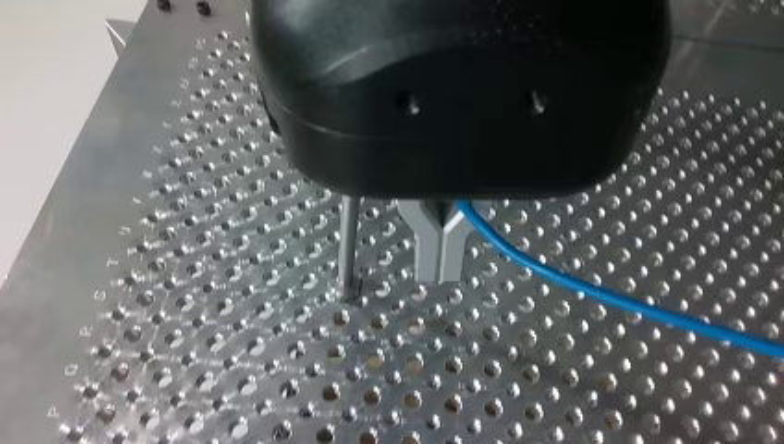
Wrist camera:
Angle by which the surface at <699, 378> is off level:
0°
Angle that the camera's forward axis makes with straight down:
34°
